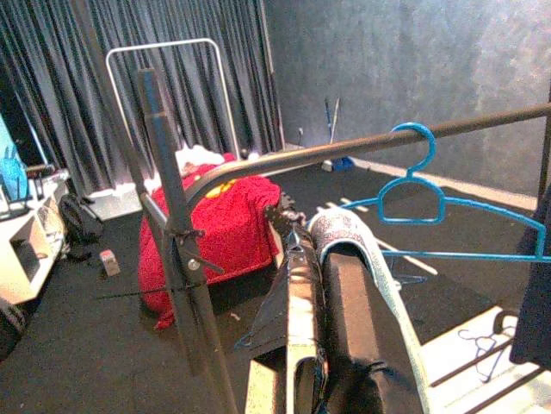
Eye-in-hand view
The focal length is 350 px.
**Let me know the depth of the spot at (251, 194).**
I'd estimate 154.0 centimetres.

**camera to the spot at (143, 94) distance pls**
About 31.2 centimetres from the camera.

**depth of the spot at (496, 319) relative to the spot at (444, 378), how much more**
I'd say 18.0 centimetres.

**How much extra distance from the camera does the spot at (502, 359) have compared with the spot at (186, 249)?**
Looks like 78.4 centimetres.

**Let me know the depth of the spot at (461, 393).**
The spot at (461, 393) sits about 102.1 centimetres away.

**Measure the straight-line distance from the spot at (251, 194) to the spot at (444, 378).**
Straight line: 96.6 centimetres.

